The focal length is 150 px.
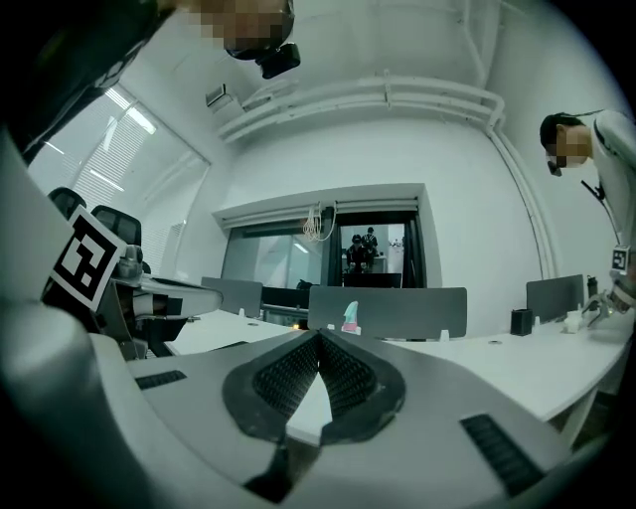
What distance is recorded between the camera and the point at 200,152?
128.7cm

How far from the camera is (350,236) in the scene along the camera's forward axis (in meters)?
1.542

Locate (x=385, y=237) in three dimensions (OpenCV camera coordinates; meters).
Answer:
(0.685, -0.198, 1.483)

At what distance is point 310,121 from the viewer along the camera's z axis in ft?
5.060

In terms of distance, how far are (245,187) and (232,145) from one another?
0.921m

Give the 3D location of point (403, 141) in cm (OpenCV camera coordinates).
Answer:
(78.0, -105.5, 107.9)

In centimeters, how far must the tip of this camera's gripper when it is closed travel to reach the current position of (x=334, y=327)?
67.8

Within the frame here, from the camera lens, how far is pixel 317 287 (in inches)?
31.03

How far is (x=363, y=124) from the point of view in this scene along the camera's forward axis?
4.200 feet

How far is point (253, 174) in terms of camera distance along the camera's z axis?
1.514 m

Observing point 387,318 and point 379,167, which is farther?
point 379,167

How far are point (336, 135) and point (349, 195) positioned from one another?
0.783 meters

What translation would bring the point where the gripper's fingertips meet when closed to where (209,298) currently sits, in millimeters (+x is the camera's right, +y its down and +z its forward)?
(-120, -4, 42)

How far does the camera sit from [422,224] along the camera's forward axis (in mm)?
1021

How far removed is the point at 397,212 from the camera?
47.01 inches

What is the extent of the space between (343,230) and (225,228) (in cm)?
143.9

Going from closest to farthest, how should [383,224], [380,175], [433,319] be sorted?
[433,319]
[380,175]
[383,224]

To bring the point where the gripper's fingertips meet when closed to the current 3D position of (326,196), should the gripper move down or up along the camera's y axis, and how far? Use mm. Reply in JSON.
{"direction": "up", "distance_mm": 555}

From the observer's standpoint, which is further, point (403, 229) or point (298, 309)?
point (298, 309)

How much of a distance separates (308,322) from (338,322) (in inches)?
6.41

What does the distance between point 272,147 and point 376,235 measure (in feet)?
5.318

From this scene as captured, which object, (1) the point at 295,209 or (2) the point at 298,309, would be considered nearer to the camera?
(1) the point at 295,209

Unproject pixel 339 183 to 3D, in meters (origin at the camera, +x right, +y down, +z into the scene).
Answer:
(0.161, -0.578, 1.121)

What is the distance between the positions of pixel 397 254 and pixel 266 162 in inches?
68.98

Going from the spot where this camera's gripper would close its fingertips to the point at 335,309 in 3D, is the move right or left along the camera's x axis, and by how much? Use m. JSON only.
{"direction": "right", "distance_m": 0.089}

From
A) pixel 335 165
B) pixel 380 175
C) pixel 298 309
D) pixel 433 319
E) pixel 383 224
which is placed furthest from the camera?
pixel 298 309

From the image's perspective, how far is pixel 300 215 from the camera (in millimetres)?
1362
